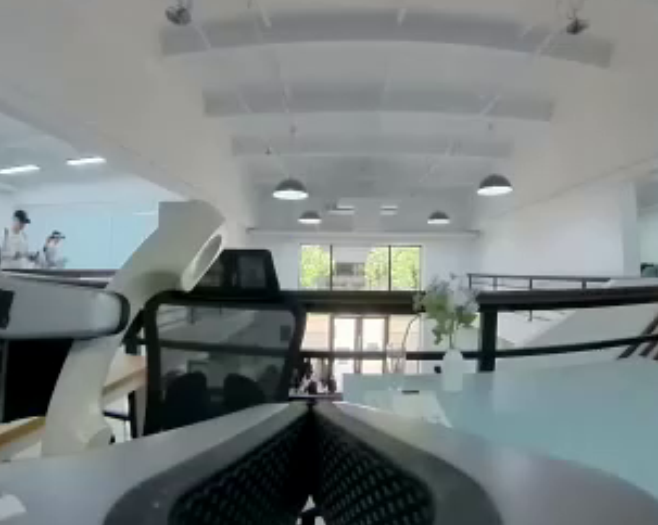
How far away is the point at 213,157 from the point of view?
500.3 cm

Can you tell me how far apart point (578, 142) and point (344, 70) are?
3.307 meters

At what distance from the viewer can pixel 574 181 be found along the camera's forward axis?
3.888 metres

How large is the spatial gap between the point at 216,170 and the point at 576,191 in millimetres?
5503

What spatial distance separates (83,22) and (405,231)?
20.911 feet

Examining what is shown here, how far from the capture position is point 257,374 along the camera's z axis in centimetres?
94.6

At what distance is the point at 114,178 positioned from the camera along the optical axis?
186.31 inches

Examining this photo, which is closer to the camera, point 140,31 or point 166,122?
point 140,31

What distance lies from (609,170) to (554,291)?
352.5 cm

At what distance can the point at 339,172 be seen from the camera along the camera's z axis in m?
6.135

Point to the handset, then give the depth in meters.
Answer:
(103, 348), 0.175 meters

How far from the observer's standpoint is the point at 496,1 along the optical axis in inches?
97.17

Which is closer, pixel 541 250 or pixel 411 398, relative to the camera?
pixel 411 398

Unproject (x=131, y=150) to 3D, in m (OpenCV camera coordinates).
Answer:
(-2.274, -1.279, 3.283)

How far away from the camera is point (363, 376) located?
1025mm

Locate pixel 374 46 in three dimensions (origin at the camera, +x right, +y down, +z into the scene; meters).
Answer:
(0.555, -2.498, 3.358)

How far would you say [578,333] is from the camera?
238.8 cm

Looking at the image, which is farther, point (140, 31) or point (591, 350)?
point (140, 31)
